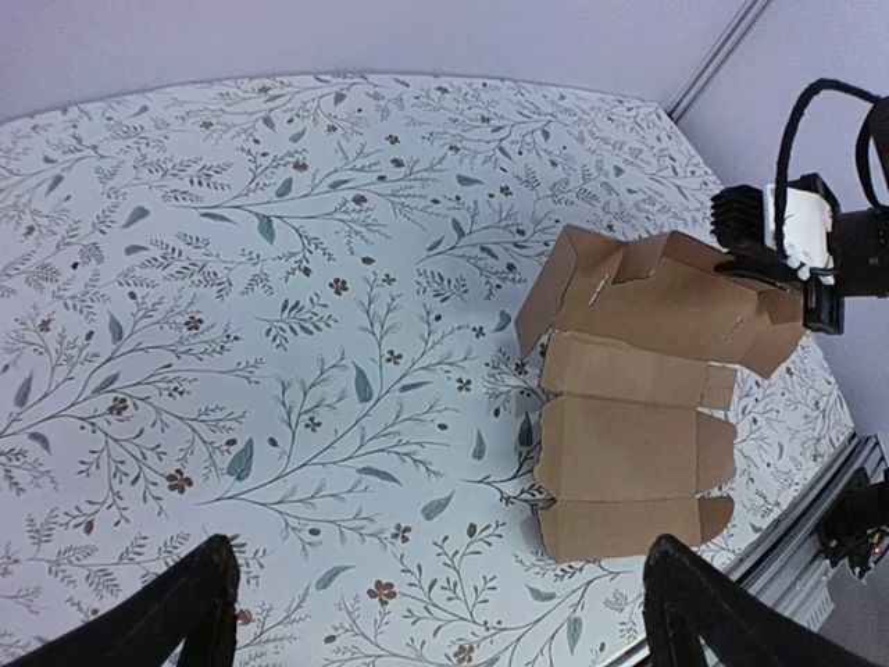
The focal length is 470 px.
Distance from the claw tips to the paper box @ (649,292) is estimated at 13 inches.
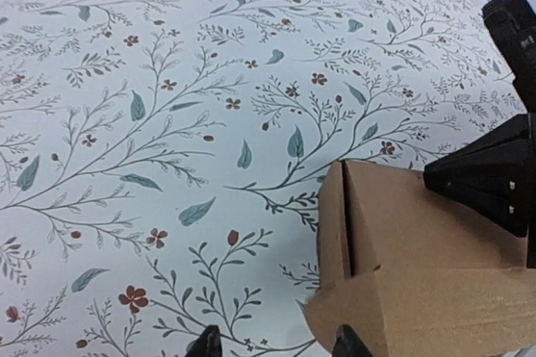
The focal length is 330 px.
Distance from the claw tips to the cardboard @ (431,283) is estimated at 4 inches.
